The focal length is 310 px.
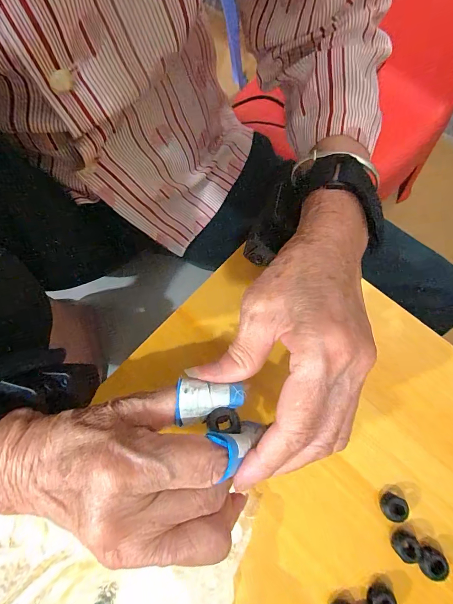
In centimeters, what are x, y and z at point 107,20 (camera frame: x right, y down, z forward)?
(-6.3, -14.9, 16.6)

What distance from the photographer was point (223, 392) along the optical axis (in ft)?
0.543

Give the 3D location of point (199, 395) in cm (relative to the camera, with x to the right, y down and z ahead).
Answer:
(-1.4, 4.9, 16.3)

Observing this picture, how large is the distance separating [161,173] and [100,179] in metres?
0.056

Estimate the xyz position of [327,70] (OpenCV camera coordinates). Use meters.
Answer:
(0.068, -0.155, 0.211)

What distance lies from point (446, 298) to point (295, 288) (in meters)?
0.311

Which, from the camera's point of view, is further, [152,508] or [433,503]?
[433,503]

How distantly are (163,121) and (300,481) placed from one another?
0.304m

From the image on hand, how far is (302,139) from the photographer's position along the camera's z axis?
8.94 inches

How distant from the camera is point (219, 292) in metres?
0.292

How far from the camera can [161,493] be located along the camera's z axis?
0.450 feet

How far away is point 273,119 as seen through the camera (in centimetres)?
55.2

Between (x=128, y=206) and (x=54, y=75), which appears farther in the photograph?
(x=128, y=206)

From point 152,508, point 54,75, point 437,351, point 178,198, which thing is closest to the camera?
point 152,508

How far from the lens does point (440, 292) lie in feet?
1.239

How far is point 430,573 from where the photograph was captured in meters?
0.205

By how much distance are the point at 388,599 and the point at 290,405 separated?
0.174 m

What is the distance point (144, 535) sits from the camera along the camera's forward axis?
5.23 inches

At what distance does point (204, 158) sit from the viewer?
1.061ft

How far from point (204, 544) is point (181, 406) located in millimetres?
59

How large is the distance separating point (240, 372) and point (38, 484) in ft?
0.366

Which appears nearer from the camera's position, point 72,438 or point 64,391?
point 72,438

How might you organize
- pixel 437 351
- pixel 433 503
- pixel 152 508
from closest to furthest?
pixel 152 508, pixel 433 503, pixel 437 351
